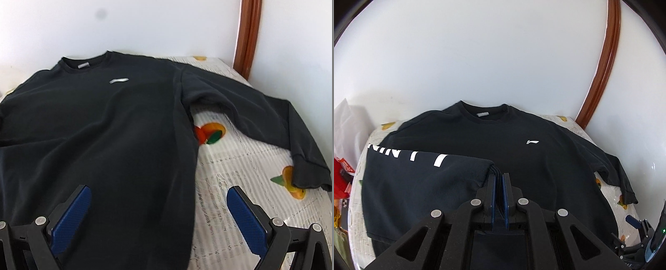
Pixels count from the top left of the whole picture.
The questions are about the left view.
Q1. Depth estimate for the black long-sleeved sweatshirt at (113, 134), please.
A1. around 239mm

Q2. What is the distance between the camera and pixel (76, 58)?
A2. around 450mm

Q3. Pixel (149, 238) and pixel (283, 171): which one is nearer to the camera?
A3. pixel (149, 238)

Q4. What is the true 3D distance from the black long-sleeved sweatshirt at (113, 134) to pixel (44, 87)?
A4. around 334mm

